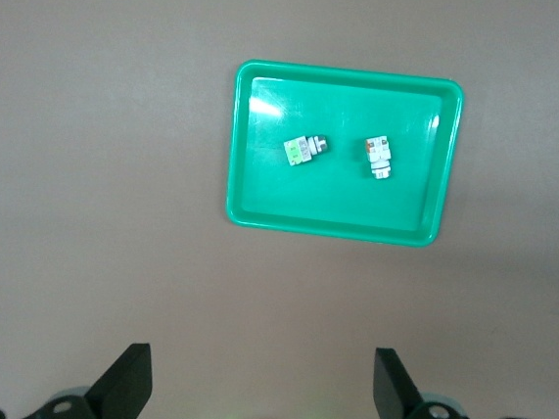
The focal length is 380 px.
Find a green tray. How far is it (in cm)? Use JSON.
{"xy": [328, 195], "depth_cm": 61.7}
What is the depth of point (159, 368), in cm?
70.9
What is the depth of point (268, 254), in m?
0.65
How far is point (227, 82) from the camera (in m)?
0.59
